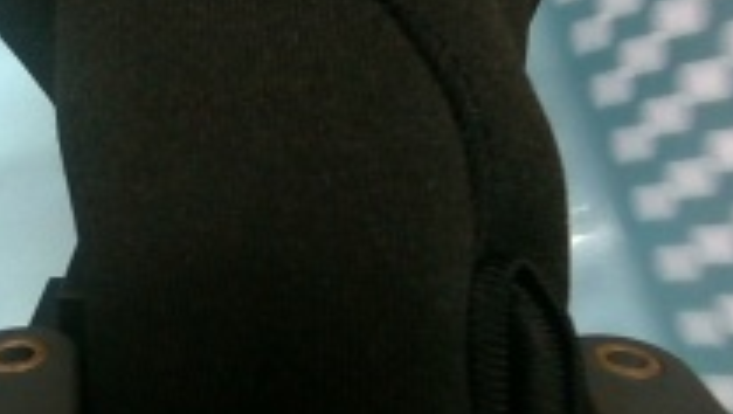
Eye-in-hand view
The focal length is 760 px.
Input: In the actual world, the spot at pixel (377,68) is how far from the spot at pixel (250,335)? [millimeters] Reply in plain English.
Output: About 29 millimetres, straight-line.
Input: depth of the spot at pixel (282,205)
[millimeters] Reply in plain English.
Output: 73 millimetres, roughly.
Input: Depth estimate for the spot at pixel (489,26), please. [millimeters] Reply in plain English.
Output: The depth is 85 millimetres.
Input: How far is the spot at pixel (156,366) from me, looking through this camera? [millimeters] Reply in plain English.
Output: I'd say 72 millimetres.
